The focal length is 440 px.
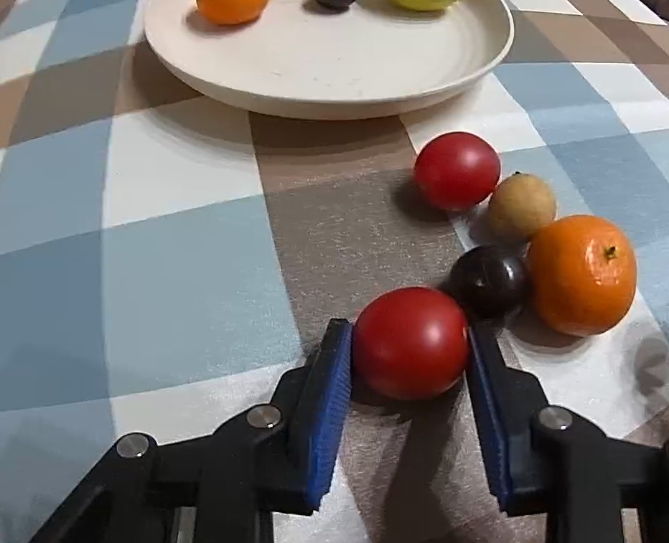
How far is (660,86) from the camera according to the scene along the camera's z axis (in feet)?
0.737

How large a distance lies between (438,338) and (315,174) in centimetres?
8.8

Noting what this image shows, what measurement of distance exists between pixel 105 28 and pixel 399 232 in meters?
0.229

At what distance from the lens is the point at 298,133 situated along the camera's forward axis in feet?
0.592

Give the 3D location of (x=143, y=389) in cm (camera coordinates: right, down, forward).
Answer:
(-6.2, 3.8, 12.8)

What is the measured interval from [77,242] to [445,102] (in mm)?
175

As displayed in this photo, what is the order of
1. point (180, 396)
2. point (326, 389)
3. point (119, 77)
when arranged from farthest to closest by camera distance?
point (119, 77) > point (180, 396) > point (326, 389)

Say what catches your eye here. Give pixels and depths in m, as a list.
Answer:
- dark plum (489, 282): 0.127 m
- tablecloth (64, 228): 0.154 m

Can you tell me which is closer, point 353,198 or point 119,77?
point 353,198

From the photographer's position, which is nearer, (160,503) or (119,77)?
(160,503)

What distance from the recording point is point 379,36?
0.704 ft

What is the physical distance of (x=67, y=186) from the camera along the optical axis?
16.4 cm

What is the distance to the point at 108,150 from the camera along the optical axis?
0.569 ft

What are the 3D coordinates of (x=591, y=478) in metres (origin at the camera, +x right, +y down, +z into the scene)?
(0.040, 0.036, 0.058)

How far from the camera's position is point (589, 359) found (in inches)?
5.35

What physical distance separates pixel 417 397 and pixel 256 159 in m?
0.111

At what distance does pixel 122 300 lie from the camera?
14.2 cm

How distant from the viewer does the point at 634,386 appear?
13.0 centimetres
